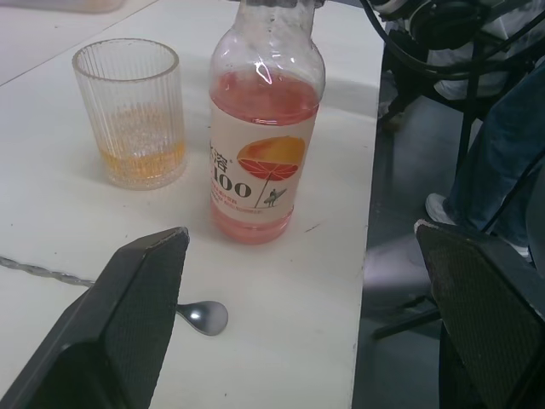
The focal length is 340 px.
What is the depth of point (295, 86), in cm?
17.1
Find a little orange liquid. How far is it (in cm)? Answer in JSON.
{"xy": [140, 158], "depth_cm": 24.4}
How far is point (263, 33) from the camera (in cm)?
16.3
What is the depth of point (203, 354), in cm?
19.0
